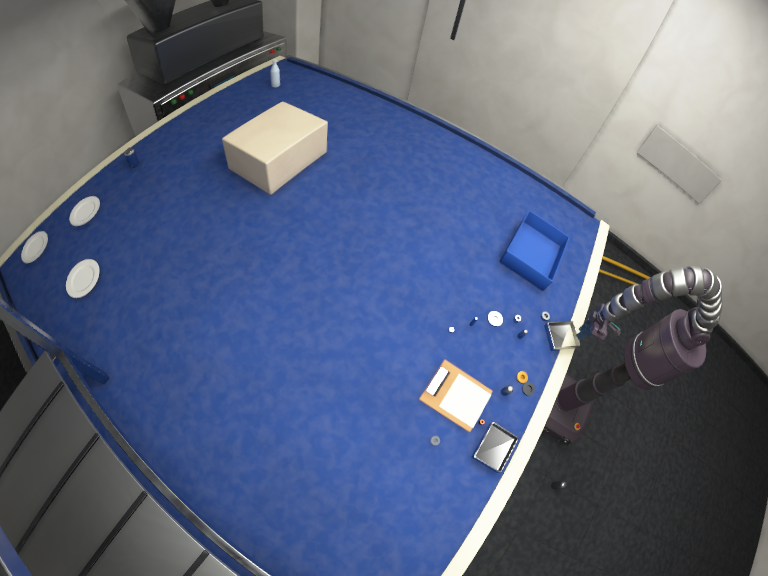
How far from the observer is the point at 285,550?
0.98 m

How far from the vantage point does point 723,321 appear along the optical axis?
286.2 cm

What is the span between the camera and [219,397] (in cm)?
122.0

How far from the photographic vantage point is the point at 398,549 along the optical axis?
103.7 centimetres

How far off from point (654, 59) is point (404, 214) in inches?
97.67

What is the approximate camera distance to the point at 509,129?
3.16m

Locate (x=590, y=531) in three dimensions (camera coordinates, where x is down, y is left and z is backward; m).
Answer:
(1.748, -1.482, -1.872)

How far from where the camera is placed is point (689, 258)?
2786mm

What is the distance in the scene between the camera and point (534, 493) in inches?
78.97

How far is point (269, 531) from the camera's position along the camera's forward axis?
39.75 inches

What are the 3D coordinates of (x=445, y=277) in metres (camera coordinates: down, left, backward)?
(-0.048, -0.280, -1.623)

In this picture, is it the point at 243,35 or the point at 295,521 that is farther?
the point at 243,35

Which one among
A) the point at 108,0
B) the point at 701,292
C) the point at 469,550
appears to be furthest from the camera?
the point at 108,0

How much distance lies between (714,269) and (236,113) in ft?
14.94

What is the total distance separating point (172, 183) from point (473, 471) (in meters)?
2.03

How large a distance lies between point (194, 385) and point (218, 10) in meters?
2.94

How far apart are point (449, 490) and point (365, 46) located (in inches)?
160.30

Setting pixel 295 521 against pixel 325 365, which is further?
pixel 325 365

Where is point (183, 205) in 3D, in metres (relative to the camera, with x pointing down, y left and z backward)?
(-0.426, 1.035, -1.631)

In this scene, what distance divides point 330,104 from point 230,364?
179.7 centimetres

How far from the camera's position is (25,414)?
2.227 ft

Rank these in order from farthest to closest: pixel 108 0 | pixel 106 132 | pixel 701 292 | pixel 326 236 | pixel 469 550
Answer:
pixel 106 132, pixel 108 0, pixel 326 236, pixel 469 550, pixel 701 292

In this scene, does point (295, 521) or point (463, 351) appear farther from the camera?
point (463, 351)
